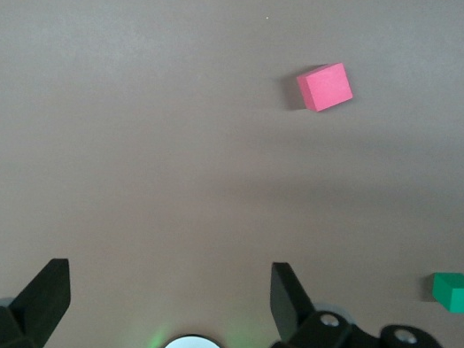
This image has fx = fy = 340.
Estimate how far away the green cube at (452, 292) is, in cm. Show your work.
Real size ≈ 7.1 cm
Edges: (452, 273), (452, 313)
Size in the image = 313 - 273 = 40 px
Depth = focal length * real size / size in the image = 340 * 7.1 / 40 = 60.4 cm
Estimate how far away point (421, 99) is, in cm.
58.9
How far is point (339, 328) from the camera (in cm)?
10.1
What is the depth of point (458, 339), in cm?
67.8
